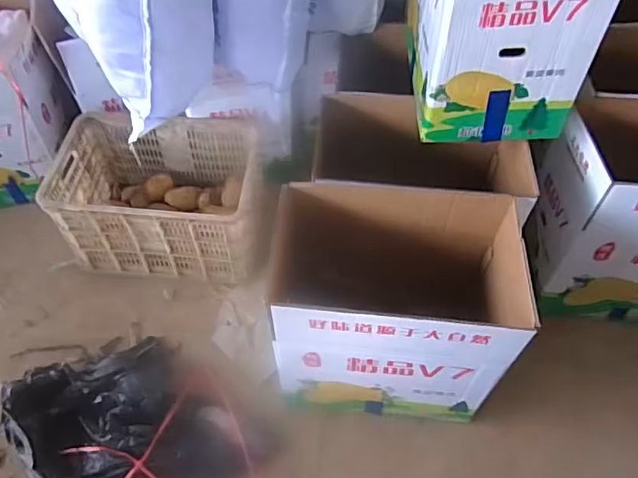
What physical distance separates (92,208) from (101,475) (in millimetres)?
624

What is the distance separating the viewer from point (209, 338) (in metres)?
1.361

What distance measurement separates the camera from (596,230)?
1.165 metres

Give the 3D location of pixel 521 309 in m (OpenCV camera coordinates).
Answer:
(0.348, 0.121, 0.921)

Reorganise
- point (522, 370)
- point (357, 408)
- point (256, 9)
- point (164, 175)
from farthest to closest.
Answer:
point (164, 175) > point (522, 370) > point (357, 408) > point (256, 9)

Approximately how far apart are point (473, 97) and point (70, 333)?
3.736 feet

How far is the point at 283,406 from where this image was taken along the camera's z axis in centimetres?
122.8

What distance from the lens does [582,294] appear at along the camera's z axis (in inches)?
52.11

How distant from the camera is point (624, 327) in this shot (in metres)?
1.366

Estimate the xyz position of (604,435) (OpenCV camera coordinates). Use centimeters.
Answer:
(68.1, 47.0, 128.6)

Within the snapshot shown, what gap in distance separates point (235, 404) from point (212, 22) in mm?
857

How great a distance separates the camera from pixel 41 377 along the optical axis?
1238 millimetres

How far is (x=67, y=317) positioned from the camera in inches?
55.02

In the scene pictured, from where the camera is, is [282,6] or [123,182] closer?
[282,6]

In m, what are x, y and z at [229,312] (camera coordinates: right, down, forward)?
(-0.241, 0.198, 1.409)

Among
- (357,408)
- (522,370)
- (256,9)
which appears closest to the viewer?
(256,9)

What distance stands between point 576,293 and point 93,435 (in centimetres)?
119.0

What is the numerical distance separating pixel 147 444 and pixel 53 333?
427mm

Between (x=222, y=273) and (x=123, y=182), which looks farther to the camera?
(x=123, y=182)

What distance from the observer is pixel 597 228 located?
1.147m

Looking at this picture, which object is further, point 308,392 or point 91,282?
point 91,282

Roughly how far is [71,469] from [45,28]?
1145 mm

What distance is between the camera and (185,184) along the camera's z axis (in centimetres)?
158.8
